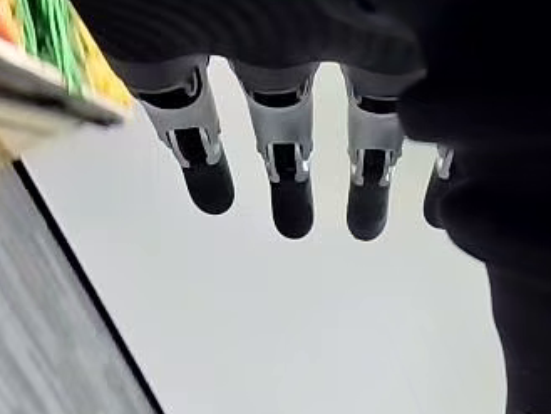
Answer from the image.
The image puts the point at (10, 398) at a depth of 1.38 metres.
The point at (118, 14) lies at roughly 0.08 metres from the camera.
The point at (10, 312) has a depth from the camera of 1.56 metres.
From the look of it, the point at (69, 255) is 2.09 metres from the camera.
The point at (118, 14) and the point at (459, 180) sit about 0.05 metres from each other.
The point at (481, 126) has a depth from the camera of 0.05 metres.
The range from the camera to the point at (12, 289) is 1.63 metres.
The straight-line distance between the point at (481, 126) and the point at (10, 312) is 1.71 metres.
